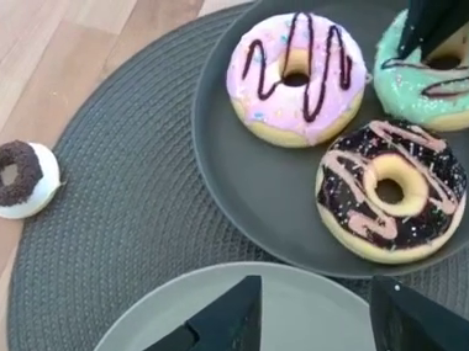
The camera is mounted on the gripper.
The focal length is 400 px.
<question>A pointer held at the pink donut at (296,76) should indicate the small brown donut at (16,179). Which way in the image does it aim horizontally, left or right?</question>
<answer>left</answer>
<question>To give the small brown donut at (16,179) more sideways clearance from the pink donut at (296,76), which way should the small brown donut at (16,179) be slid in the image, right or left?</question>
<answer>left</answer>
